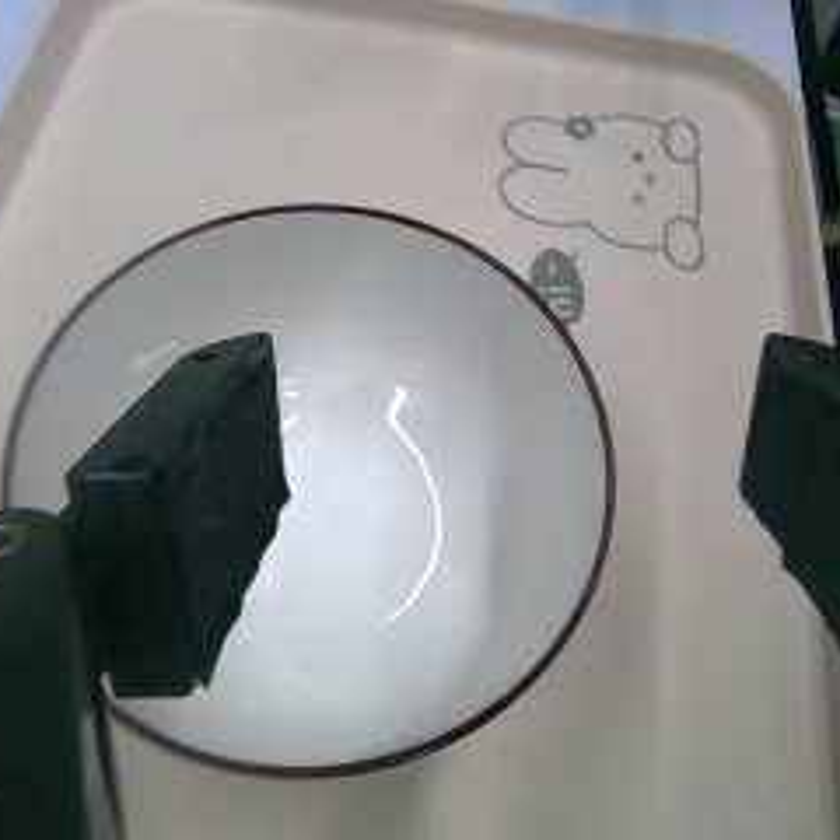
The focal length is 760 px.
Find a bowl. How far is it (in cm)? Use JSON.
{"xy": [418, 600], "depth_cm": 19.7}
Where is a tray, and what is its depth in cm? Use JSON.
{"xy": [467, 117], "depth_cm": 26.8}
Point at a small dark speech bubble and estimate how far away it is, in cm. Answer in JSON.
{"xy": [554, 271], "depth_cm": 24.4}
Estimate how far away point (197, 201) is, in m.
0.241
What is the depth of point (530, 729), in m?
0.187
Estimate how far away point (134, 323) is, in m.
0.160
